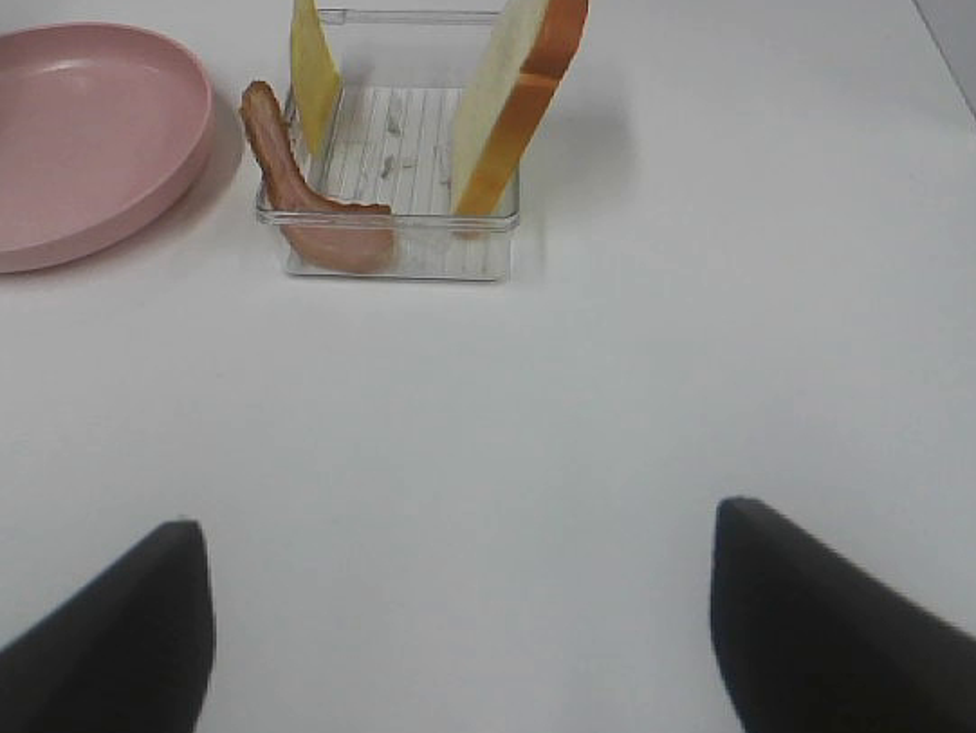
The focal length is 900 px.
In the gripper frame, what is the left/right and up/down move toward the bread slice located at column 533, row 44? A rough figure will do. Reply in plain English. Answer: 5 cm to the right and 5 cm up in the gripper's frame.
Along the tool's pointing axis, how far past the tip is the bread slice located at column 533, row 44? A rough figure will do. Use a full sentence. Answer: The bread slice located at column 533, row 44 is 33 cm ahead.
